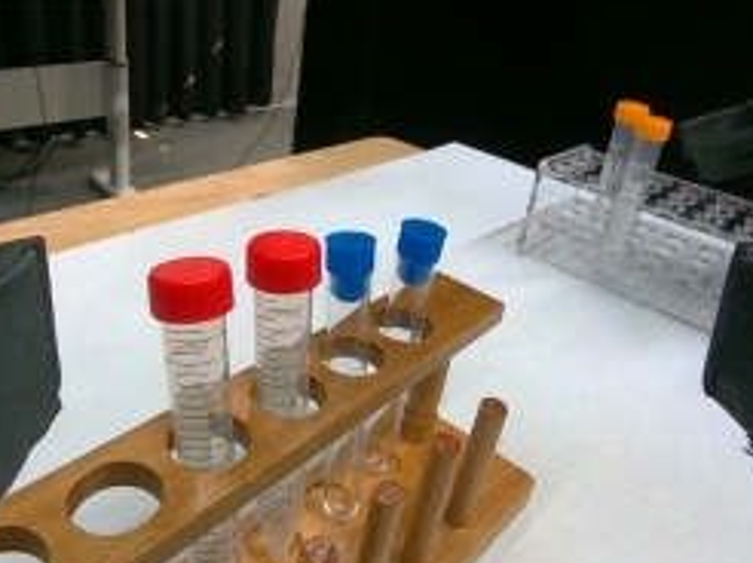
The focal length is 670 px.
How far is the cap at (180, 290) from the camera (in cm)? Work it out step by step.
Physical size ≈ 2.0 cm
Opposite edges: (148, 290), (231, 290)
Size in pixels = 231 - 148 = 83 px
Depth = focal length * physical size / size in pixels = 670 * 2.0 / 83 = 16.1 cm
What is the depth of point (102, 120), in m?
2.353
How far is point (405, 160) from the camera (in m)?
0.668
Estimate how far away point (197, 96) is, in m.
2.584
